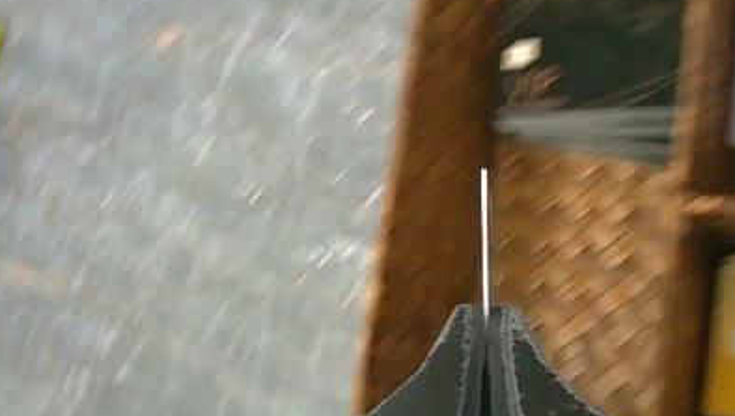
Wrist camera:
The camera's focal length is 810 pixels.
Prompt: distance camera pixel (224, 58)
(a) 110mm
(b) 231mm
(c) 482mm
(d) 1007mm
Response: c

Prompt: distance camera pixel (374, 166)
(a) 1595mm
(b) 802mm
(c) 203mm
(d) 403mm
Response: d

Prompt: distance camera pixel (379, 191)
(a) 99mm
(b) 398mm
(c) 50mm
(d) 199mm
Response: b

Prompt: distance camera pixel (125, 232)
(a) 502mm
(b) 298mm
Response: a

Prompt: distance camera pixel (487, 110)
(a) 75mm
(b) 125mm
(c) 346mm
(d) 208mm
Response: c

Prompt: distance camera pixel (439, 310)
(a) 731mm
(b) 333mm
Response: b

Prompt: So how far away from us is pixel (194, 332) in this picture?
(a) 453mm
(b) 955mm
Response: a

